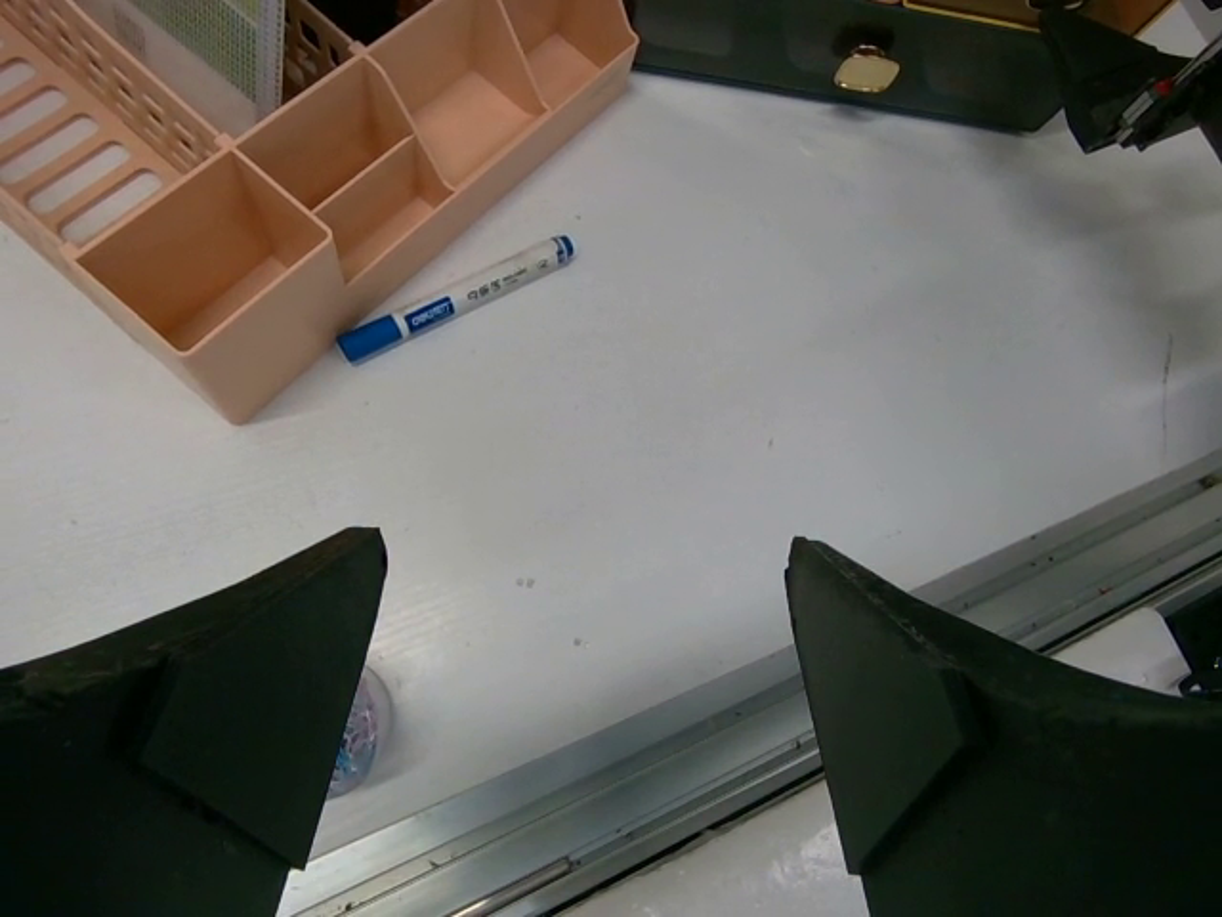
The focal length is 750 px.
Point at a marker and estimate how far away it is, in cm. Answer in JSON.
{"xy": [541, 258], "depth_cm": 42.8}
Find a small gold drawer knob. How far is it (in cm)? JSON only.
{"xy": [867, 71], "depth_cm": 48.0}
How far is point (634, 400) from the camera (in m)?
0.43
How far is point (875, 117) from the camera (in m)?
0.53
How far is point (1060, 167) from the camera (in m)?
0.55
